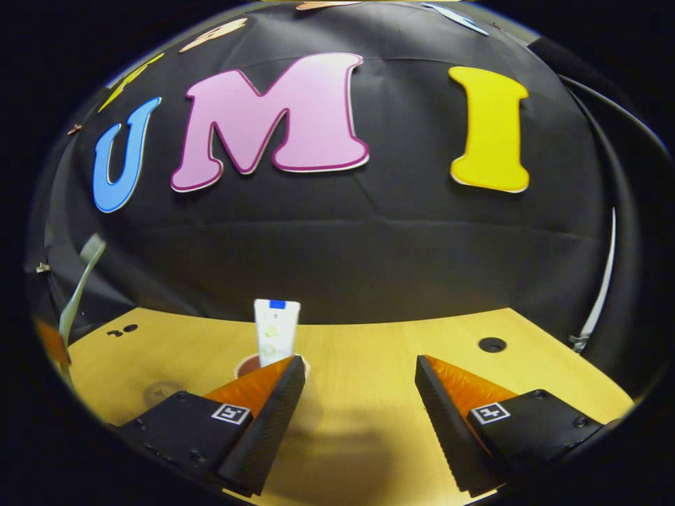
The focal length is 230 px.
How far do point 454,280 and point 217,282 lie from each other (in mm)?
488

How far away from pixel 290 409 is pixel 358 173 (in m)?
0.340

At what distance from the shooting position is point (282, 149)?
314 millimetres

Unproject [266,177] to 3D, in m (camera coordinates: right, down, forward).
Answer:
(-0.116, -0.138, 0.333)

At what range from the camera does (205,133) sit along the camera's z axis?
0.294 metres

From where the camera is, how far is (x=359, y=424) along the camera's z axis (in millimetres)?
185

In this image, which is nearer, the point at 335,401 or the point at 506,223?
the point at 335,401

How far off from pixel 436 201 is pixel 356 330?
1.047 ft

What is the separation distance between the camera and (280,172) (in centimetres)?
33.0

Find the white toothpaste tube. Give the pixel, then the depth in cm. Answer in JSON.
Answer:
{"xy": [276, 330], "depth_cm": 20.8}

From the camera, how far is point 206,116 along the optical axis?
28.3cm

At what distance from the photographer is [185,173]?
12.39 inches

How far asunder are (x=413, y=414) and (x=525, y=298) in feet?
1.391

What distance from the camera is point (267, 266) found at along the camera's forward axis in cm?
40.3

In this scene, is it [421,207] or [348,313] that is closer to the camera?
[421,207]

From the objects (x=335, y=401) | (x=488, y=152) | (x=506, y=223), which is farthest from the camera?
(x=506, y=223)

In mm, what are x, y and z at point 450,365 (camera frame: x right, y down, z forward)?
(67, 79, 109)

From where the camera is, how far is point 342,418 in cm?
19.9
